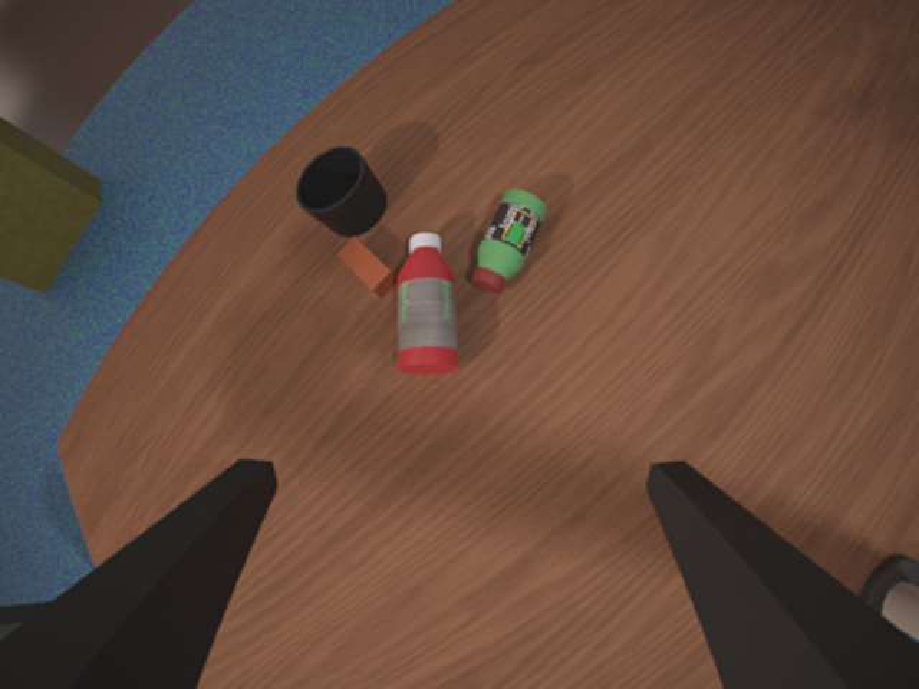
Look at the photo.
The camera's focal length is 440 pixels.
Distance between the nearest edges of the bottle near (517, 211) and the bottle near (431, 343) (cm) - 1.6 cm
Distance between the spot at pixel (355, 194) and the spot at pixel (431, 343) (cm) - 17.7 cm
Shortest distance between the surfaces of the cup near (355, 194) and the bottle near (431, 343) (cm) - 6.9 cm
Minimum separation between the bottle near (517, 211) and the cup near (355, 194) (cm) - 13.3 cm
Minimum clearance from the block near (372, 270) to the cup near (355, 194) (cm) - 1.3 cm
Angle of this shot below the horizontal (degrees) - 70°
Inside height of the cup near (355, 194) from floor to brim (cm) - 6.4 cm
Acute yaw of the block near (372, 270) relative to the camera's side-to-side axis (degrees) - 46°
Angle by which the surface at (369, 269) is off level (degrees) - 0°
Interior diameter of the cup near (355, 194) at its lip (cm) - 7.7 cm
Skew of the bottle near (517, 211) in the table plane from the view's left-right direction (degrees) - 64°
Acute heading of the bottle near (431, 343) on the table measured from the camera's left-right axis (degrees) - 87°
